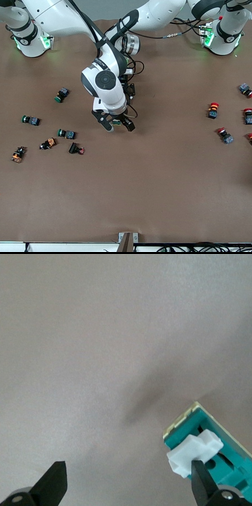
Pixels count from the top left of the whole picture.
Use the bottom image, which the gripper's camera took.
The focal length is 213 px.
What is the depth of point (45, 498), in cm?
11.8
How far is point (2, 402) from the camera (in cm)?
22.3
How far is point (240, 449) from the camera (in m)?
0.177
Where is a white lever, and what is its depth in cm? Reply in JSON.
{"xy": [194, 453], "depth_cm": 15.2}
